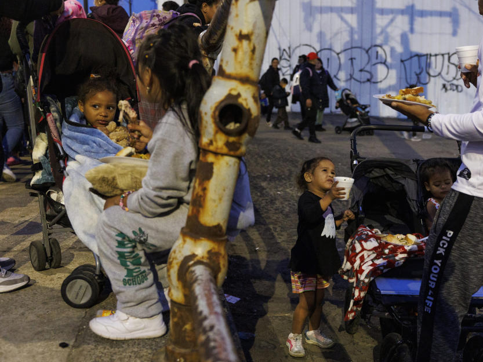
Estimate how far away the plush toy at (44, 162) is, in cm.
357.2
